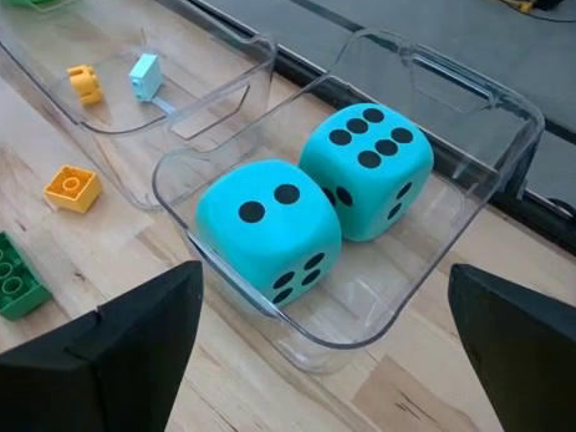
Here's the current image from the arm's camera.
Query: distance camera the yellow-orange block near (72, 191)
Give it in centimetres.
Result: 34.3 cm.
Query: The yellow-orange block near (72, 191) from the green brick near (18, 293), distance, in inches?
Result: 3.7 in.
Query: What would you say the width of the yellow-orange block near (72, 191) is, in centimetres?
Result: 3.9 cm.
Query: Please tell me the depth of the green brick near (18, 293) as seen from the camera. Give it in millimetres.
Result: 291 mm.
